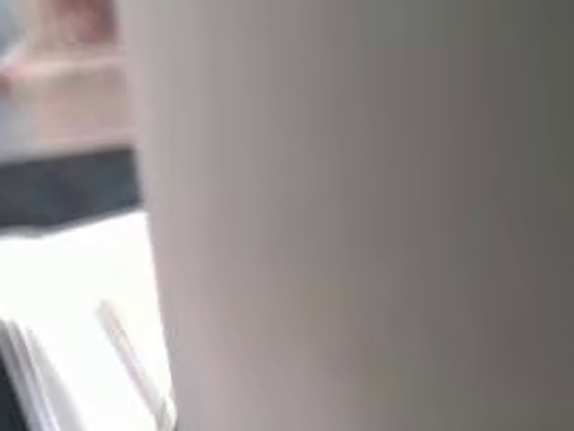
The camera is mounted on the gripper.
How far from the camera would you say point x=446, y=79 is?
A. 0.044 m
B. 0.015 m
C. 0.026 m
A

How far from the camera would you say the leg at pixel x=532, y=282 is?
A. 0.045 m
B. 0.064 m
A

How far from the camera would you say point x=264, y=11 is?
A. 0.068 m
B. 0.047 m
B

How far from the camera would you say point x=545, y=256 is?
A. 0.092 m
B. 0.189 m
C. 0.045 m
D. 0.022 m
C

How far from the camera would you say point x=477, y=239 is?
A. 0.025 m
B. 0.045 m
B

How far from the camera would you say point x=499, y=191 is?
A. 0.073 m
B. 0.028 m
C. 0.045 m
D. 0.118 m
C

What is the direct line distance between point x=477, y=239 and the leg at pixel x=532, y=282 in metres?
0.004 m.

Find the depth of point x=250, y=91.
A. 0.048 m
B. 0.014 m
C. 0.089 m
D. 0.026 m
A

